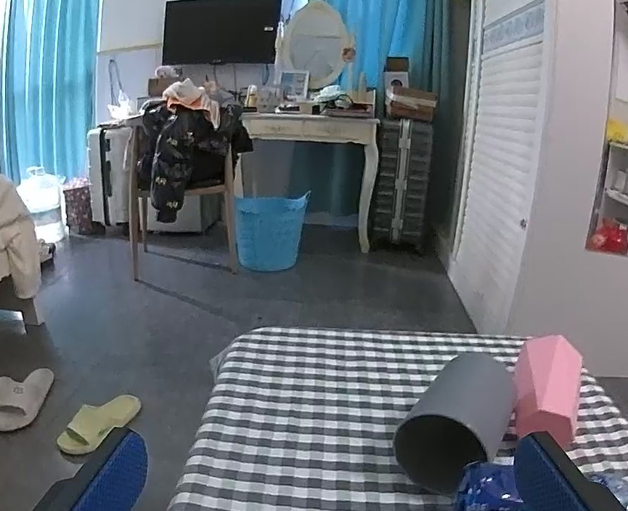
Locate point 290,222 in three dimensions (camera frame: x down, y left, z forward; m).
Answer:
(-0.148, 0.102, 1.973)

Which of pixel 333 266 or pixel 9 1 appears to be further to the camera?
pixel 9 1

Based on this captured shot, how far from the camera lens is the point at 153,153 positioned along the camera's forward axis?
158.5cm

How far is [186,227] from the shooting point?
248.8 cm

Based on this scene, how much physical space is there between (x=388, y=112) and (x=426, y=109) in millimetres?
196

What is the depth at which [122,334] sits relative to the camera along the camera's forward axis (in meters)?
1.431

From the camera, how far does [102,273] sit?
1.929 meters

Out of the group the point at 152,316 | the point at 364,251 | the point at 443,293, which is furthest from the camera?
the point at 364,251

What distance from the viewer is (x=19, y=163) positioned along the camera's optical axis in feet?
9.504

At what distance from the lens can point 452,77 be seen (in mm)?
2323

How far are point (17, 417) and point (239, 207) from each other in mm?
1301

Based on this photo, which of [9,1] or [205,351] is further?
[9,1]

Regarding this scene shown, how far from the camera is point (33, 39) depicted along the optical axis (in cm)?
260.8

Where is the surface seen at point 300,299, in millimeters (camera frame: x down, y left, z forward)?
(171, 52, 1761)

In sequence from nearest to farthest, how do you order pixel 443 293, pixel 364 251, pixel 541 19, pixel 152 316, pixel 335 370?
pixel 335 370 < pixel 541 19 < pixel 152 316 < pixel 443 293 < pixel 364 251

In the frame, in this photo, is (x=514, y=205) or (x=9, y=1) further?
(x=9, y=1)

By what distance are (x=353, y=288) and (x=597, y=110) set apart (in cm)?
119.7

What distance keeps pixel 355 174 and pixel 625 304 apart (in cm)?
166.0

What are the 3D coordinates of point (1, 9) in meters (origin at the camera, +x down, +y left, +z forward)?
(-1.981, 2.398, 2.430)

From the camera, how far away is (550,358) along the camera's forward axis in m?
0.335

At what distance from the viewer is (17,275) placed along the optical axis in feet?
4.180

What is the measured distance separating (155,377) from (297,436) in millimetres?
1010

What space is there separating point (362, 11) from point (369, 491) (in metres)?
2.638
